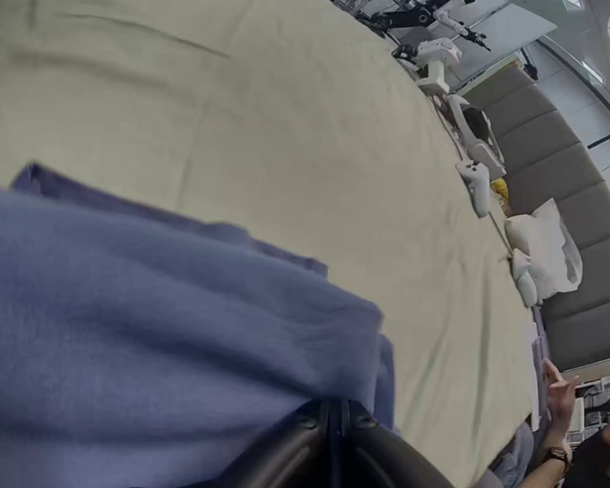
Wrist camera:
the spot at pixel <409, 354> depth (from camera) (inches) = 6.7
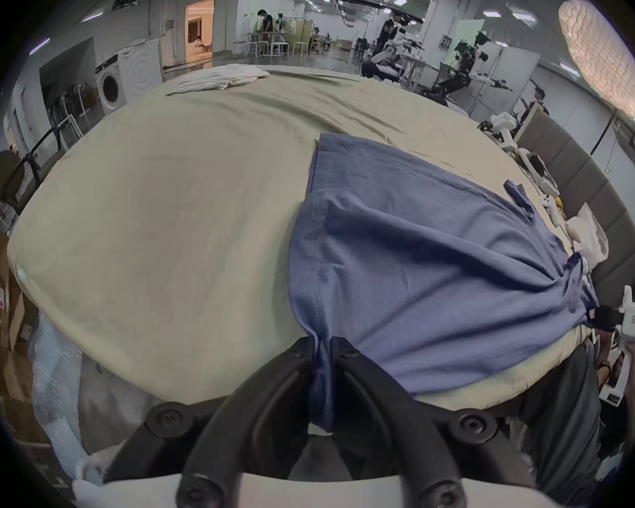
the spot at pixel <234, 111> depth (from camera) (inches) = 11.7
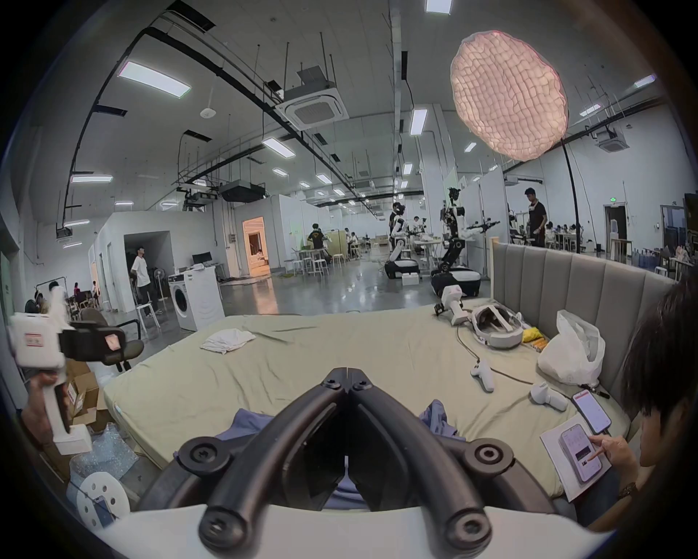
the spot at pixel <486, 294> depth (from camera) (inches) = 97.4
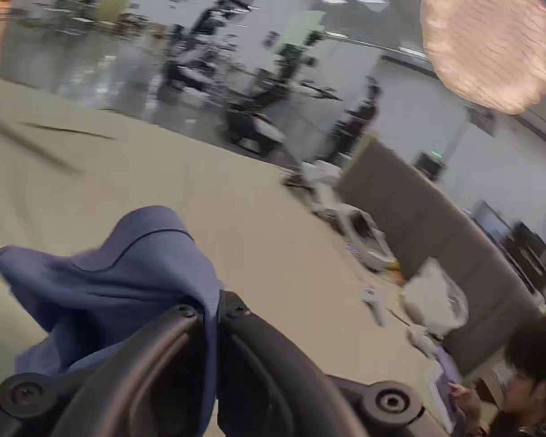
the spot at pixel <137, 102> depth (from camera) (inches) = 83.9
